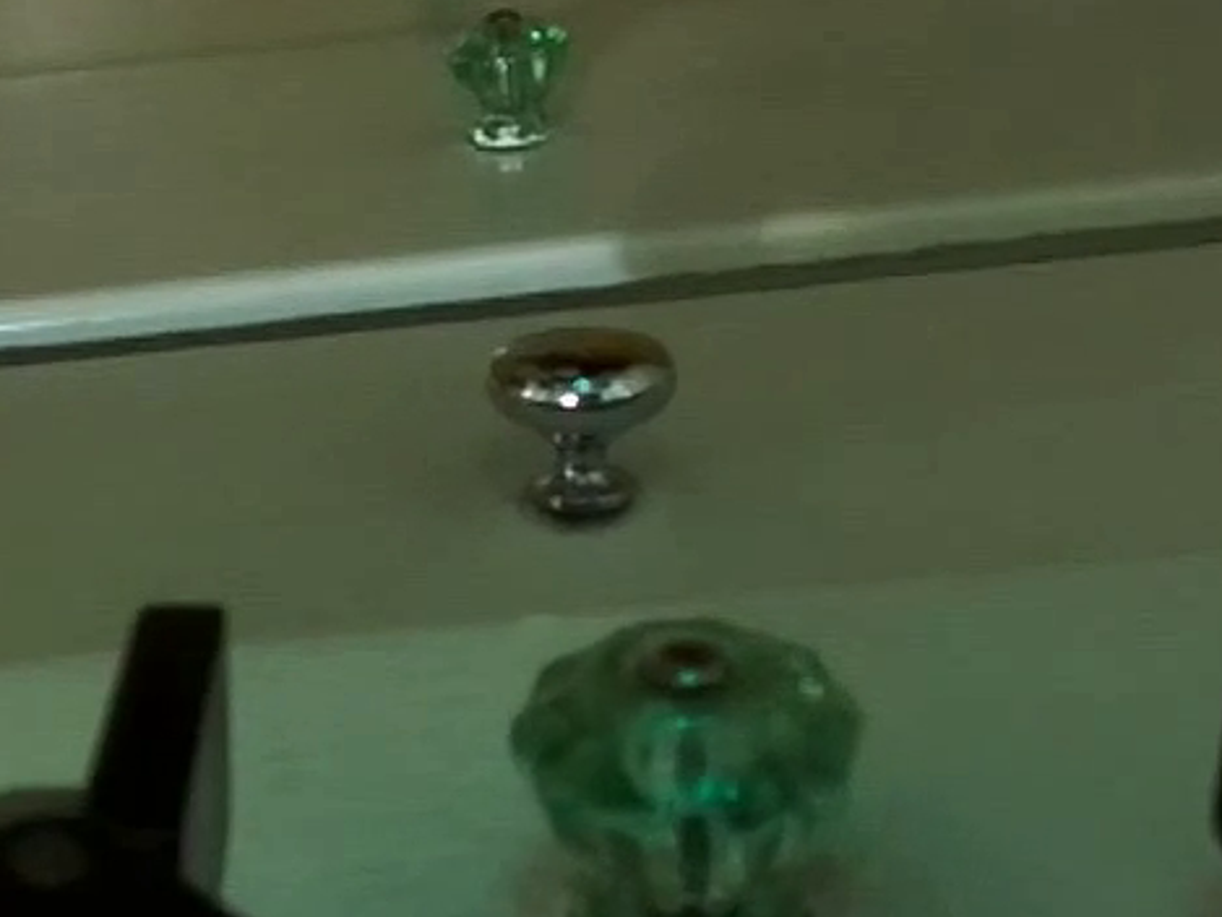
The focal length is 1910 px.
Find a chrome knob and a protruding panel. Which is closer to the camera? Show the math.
Chrome knob: pixel (584, 412), depth ≈ 30.3 cm
Protruding panel: pixel (136, 175), depth ≈ 49.2 cm
Depths: 30.3 < 49.2
Closer: chrome knob
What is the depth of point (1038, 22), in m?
0.532
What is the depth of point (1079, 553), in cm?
28.9
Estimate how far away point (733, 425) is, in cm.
34.2
